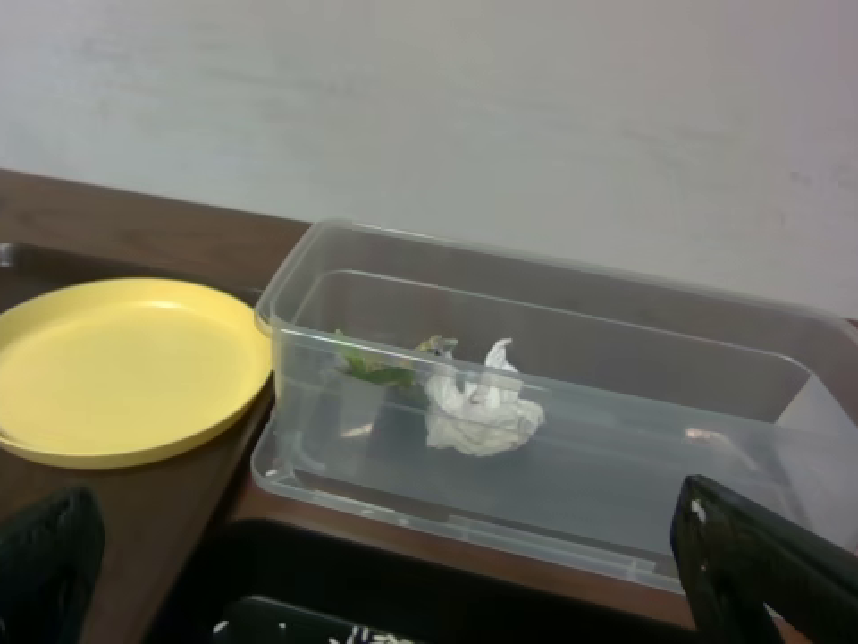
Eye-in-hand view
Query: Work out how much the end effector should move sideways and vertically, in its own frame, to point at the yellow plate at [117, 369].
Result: left: 16.8 centimetres, down: 11.3 centimetres
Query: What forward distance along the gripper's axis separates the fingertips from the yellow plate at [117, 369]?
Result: about 25.2 centimetres
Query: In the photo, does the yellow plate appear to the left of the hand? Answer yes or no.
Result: yes
